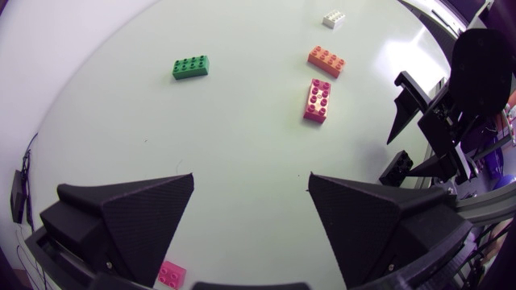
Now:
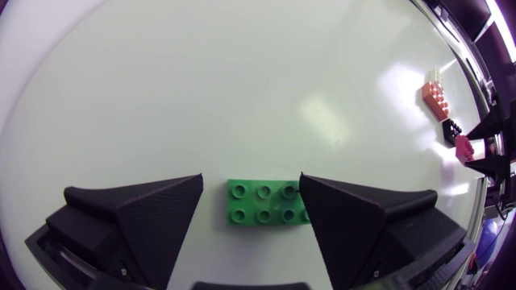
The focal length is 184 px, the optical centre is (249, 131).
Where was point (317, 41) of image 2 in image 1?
[226, 17]
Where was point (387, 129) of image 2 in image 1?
[262, 39]
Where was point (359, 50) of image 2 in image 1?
[252, 13]
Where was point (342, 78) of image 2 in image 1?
[235, 27]
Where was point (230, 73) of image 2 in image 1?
[184, 38]
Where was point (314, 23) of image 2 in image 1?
[227, 10]
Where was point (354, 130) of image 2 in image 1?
[236, 43]
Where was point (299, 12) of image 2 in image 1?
[221, 8]
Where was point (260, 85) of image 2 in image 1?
[195, 39]
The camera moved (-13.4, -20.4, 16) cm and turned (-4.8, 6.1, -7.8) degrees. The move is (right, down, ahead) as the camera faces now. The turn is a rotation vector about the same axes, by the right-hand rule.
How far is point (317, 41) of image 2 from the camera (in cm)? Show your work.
Match in image 1: (226, 17)
Lens distortion: too large to triangulate
Estimated depth ≈ 18.6 cm
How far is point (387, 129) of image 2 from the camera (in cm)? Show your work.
Match in image 1: (262, 39)
Lens distortion: too large to triangulate
Estimated depth ≈ 15.8 cm
